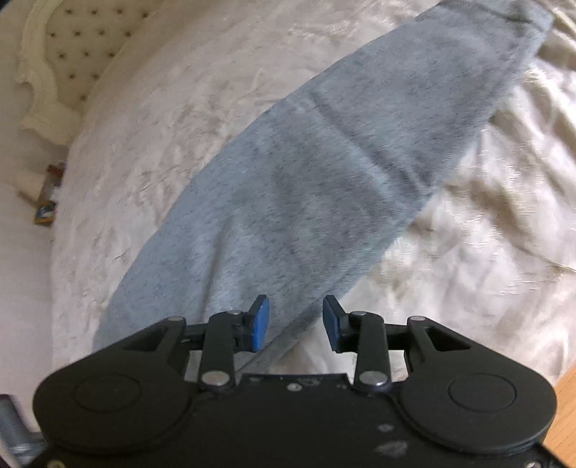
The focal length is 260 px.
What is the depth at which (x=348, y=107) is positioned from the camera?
0.21 metres

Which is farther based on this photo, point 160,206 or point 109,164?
point 109,164

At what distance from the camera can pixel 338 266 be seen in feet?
0.61

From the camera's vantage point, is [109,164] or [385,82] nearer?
[385,82]

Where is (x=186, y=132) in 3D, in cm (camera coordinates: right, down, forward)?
(-15.6, -15.3, 35.6)

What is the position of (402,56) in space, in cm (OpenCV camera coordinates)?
(10.6, -17.2, 19.7)

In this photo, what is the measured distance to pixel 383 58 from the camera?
8.19 inches

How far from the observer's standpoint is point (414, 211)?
0.17m

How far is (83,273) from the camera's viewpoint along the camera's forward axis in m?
0.48

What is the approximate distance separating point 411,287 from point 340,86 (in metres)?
0.19

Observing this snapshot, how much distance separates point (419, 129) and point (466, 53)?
4.21 inches

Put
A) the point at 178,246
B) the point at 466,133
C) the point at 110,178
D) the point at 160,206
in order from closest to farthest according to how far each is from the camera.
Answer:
1. the point at 466,133
2. the point at 178,246
3. the point at 160,206
4. the point at 110,178

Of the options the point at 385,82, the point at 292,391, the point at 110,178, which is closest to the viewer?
the point at 292,391

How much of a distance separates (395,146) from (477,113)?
0.235 ft

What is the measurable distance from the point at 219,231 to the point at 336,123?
0.478 feet

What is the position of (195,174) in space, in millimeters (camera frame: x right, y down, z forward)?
(-117, -74, 305)

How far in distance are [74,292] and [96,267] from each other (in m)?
0.17

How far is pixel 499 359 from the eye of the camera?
5.1 cm

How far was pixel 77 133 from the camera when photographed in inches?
43.12

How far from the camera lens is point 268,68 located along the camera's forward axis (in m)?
0.29

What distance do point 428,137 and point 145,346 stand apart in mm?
203

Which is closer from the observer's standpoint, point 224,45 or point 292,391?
point 292,391

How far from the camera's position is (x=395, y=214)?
0.567 ft
